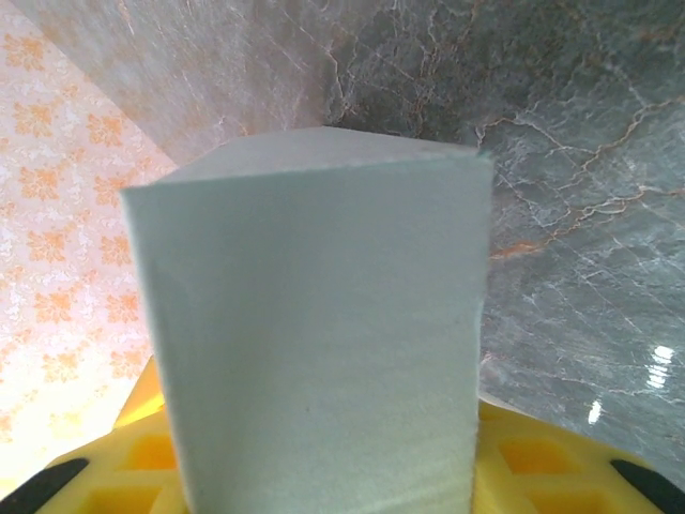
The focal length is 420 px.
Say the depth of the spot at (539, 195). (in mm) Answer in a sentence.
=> Its depth is about 124 millimetres.
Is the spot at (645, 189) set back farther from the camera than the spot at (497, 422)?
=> yes
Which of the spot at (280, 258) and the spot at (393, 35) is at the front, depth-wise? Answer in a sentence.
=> That would be the spot at (280, 258).
